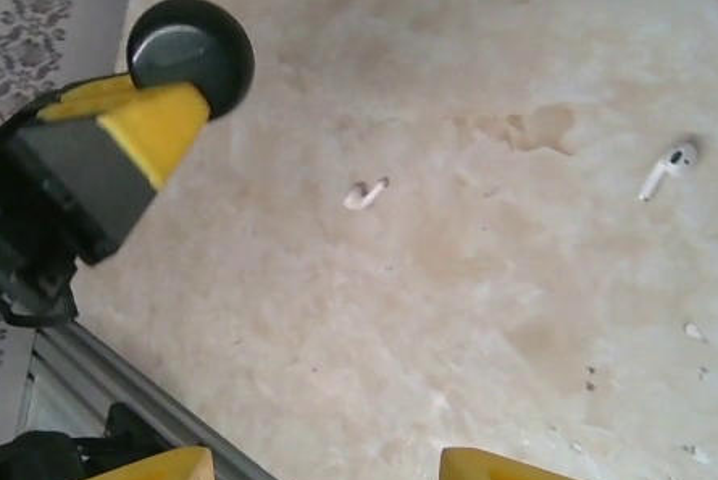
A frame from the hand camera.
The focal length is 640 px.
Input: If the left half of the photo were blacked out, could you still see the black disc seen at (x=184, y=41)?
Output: No.
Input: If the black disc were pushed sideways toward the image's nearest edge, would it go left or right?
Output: Left.
